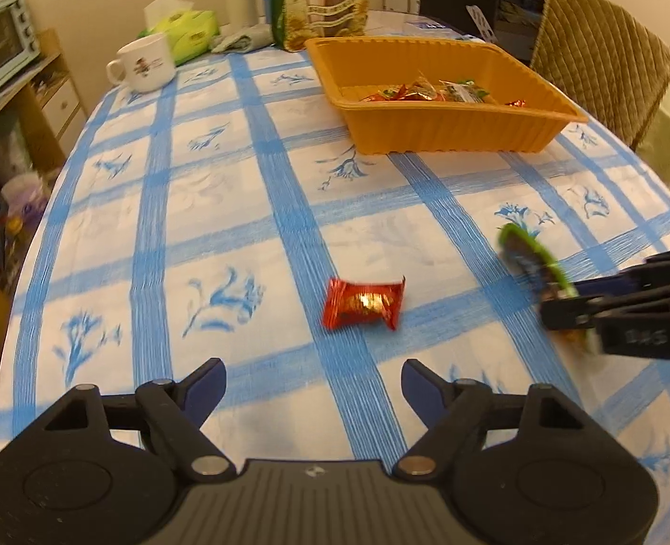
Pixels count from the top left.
Measured in 3D, the distance from point (465,228) to point (595,108) is 85.2 cm.
Measured in 3D, the distance from point (236,235) to point (61,337) is 16.0 cm.
Measured in 3D, the distance from point (411,220) to point (325,150) is 11.5 cm.
From the look of it, point (61,337) is 20.3 cm from the camera.
